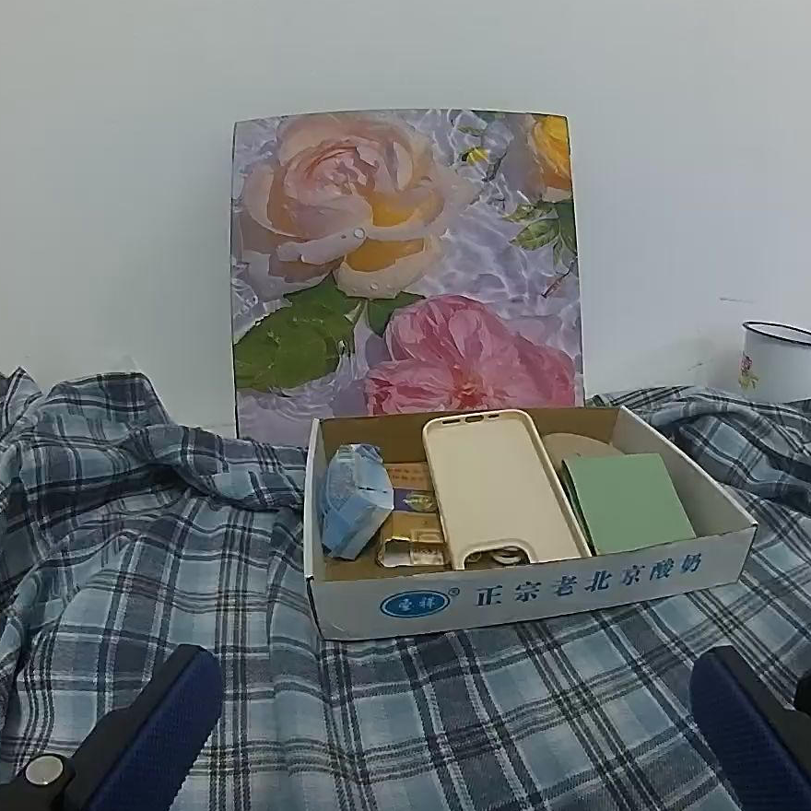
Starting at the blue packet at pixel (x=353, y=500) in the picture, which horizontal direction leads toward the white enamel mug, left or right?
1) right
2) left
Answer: 1
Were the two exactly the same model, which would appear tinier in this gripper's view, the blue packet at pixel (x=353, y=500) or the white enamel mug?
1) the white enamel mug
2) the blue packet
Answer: 1
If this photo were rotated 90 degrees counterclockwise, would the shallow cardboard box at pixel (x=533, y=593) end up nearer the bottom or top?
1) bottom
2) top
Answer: 2
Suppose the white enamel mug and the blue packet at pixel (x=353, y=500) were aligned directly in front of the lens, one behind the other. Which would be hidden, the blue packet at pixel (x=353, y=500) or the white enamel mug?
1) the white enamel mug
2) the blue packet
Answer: 1
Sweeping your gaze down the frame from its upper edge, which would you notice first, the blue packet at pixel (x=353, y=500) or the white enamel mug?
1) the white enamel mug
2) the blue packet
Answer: 1
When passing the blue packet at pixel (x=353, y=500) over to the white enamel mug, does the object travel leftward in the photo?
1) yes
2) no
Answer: 2
